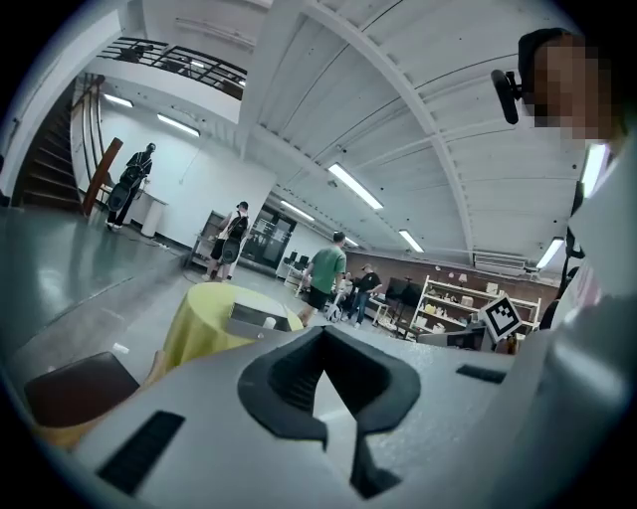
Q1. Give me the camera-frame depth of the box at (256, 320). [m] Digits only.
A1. 0.57

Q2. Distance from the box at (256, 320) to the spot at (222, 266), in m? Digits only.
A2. 2.84

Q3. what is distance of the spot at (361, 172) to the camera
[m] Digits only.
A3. 2.55

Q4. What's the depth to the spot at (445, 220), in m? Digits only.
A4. 2.65

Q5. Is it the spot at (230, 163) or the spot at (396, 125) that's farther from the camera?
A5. spot at (230, 163)

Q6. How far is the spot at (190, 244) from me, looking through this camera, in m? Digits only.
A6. 2.76

